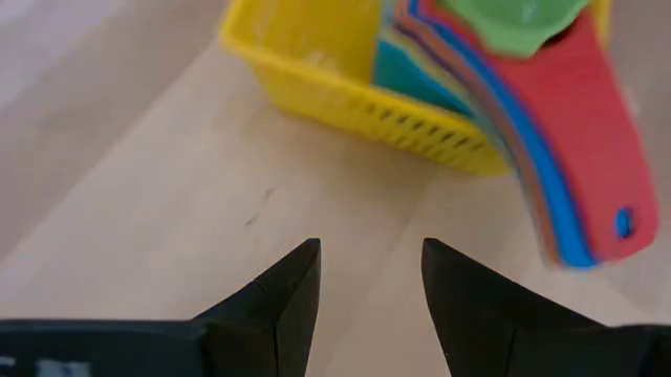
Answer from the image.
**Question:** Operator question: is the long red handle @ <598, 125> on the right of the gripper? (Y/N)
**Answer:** Y

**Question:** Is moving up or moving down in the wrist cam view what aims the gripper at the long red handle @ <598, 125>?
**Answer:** Up

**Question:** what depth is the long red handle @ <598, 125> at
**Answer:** 4.9 inches

